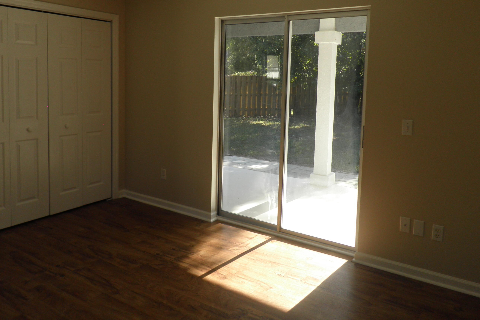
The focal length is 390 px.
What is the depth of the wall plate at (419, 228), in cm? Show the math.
Edges: (418, 220), (418, 235)
True size ≈ 11.5 cm
Size in pixels = 235 - 220 = 15 px
Depth = focal length · true size / size in pixels = 390 · 11.5 / 15 = 299.0 cm
